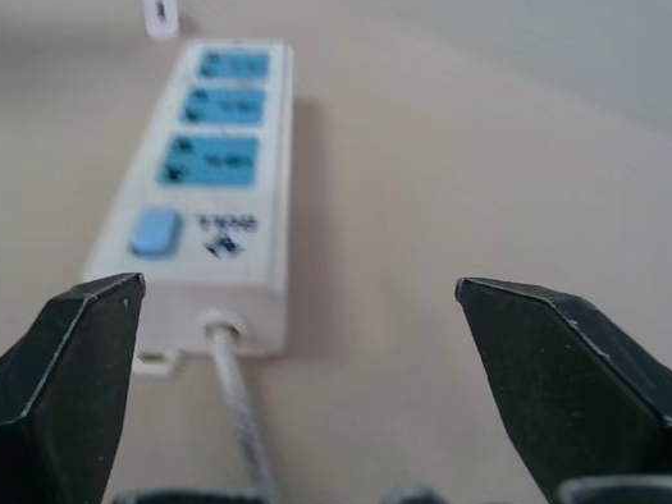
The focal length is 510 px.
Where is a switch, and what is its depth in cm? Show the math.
Position in the image: (158, 225)
Edge pixels: (134, 226), (177, 238)
Span in the image = √((177 − 134)² + (238 − 226)²) = 45 px
True span ≈ 1.4 cm
Distance from the camera = focal length × true span / span in the image = 510 × 1.4 / 45 = 15.9 cm
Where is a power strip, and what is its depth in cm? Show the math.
Position in the image: (197, 221)
Edge pixels: (112, 204), (289, 210)
Span in the image = √((289 − 112)² + (210 − 204)²) = 177 px
True span ≈ 5.9 cm
Distance from the camera = focal length × true span / span in the image = 510 × 5.9 / 177 = 17.0 cm
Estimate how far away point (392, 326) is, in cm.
18.1
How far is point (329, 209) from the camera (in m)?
0.231
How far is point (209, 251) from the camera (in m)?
0.155
